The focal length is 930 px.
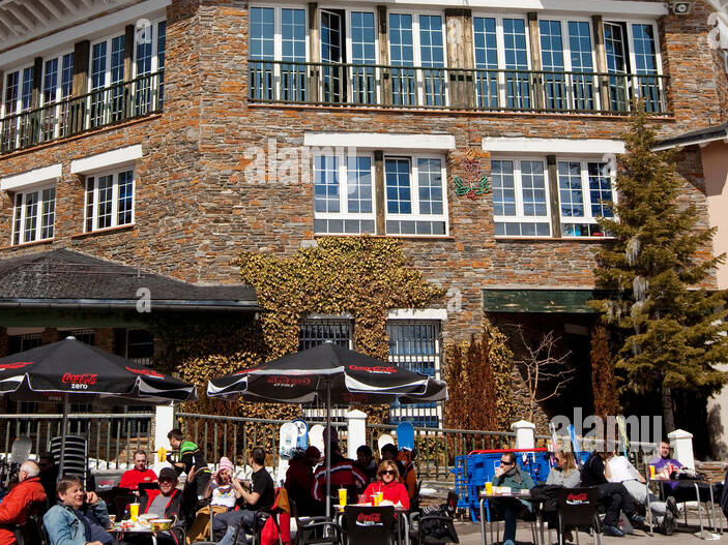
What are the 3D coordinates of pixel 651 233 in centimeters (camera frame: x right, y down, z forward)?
(583, -82, 1937)

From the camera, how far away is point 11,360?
38.0 feet

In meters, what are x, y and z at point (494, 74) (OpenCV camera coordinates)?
(2.98, -4.55, 21.39)

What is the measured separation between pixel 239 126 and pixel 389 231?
13.0ft

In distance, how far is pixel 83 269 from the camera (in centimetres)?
1934

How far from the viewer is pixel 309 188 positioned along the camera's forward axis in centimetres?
2000

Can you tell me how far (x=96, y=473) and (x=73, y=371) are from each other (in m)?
5.08

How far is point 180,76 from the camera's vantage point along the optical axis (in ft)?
65.6

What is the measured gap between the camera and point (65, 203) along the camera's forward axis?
2165 centimetres

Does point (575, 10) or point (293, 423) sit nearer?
point (293, 423)

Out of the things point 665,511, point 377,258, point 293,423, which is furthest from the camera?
point 377,258

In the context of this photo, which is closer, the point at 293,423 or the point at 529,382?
the point at 293,423

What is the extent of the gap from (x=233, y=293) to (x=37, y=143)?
7.71 meters

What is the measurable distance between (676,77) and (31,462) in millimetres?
17885

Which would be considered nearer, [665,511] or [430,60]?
[665,511]

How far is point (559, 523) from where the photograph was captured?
10807 millimetres

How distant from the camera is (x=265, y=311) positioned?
62.1ft

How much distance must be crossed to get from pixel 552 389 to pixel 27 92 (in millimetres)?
14781

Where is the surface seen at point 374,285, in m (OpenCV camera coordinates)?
(0.20, 0.27, 19.49)

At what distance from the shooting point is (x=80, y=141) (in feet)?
70.9

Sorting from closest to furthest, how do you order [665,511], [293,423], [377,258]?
1. [665,511]
2. [293,423]
3. [377,258]

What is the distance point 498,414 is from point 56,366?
35.0 ft

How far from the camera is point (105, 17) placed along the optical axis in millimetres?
21632
